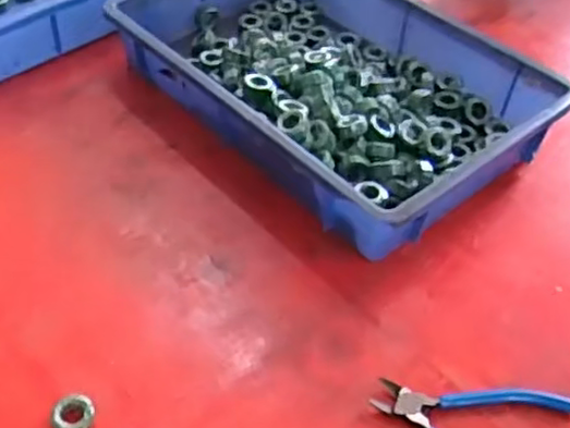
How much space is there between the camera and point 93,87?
817mm

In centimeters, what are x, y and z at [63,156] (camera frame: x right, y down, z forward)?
(-22.7, -5.9, 73.1)

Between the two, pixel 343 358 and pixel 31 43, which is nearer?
pixel 343 358

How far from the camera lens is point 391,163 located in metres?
0.691

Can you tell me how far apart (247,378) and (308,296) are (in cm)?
9.7

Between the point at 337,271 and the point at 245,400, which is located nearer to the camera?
the point at 245,400

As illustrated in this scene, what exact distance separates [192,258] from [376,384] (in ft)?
0.642

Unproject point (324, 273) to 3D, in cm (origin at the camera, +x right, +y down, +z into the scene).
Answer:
(3.4, 5.3, 65.6)

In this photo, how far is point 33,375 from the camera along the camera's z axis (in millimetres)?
565

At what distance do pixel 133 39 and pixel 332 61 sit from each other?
0.729 ft

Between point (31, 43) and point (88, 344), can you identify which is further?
point (31, 43)

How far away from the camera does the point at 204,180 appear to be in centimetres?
72.8

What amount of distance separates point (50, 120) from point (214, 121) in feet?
0.615

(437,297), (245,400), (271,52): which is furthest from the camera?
(271,52)

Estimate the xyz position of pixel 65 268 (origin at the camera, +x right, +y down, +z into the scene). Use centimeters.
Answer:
(-19.4, 4.8, 63.4)

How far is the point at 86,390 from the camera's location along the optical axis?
55.7cm

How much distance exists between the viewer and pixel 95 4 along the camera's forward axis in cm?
83.5

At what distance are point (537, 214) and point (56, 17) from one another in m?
0.561

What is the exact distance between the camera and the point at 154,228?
2.210 ft

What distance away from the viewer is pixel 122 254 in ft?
2.128

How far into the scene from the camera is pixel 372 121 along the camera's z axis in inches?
28.58

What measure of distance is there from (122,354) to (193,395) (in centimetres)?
6.8

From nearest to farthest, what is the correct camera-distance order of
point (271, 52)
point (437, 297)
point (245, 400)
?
point (245, 400)
point (437, 297)
point (271, 52)
